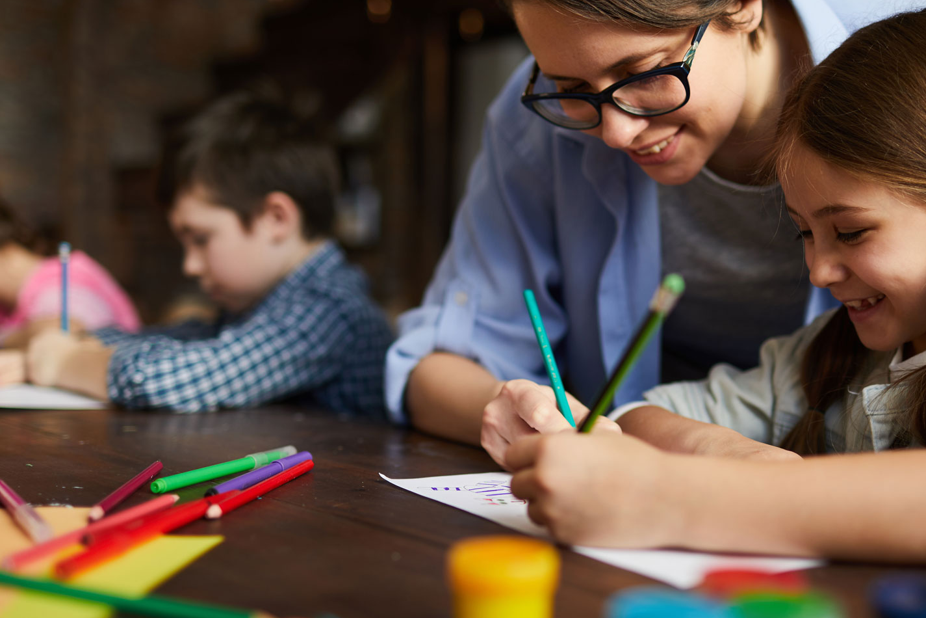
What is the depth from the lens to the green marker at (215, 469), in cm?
87.3
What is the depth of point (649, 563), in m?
0.71
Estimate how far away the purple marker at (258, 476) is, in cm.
84.1
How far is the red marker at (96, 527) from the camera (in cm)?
65.6
